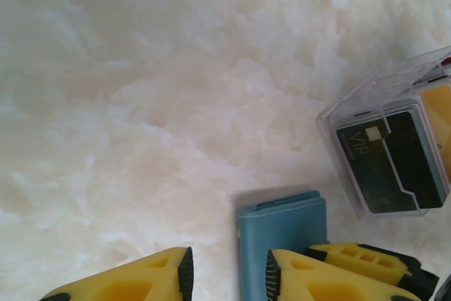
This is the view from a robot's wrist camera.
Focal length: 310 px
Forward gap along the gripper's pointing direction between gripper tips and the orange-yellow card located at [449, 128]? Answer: 5.8in
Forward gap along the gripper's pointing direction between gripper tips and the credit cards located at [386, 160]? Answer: 5.5in
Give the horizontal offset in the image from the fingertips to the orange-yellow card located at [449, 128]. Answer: right 6.5in
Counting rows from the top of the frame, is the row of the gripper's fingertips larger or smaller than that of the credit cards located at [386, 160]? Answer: larger
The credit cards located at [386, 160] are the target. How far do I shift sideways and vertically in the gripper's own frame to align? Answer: right 4.7in, down 1.5in
